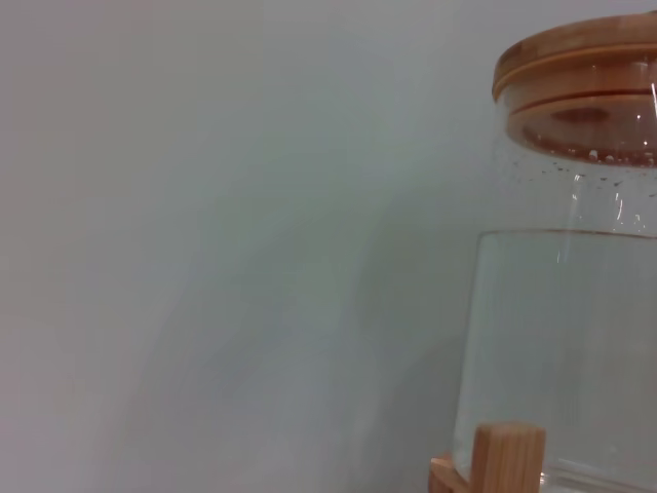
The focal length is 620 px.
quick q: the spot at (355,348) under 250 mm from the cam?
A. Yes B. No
B.
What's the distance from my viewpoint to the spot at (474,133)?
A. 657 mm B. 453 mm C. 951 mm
B.
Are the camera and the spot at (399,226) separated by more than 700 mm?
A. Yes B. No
B.
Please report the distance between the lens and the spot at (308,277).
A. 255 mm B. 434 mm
B.
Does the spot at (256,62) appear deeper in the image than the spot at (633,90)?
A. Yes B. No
A.
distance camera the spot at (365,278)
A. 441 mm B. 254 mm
A.
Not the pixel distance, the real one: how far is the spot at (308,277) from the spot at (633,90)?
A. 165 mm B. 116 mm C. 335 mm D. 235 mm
D.
